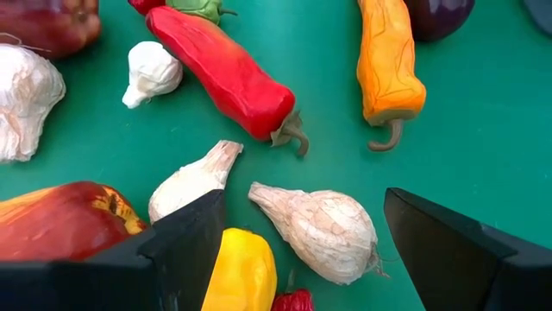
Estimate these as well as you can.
1. Assume the red chili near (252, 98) stays where it is. Does the gripper need to move right to align with it? Format: JSON
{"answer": false}
2. From the camera's view, does the gripper sit left or right of the white garlic bulb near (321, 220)? Format: JSON
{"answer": "left"}
3. To head to the red chili, should the white garlic bulb move down or up in the image? Format: JSON
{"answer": "up"}
4. Along the gripper's pointing axis, does a displacement of 5 cm bring the fingertips beyond the plane level with the red chili? Format: JSON
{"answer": false}
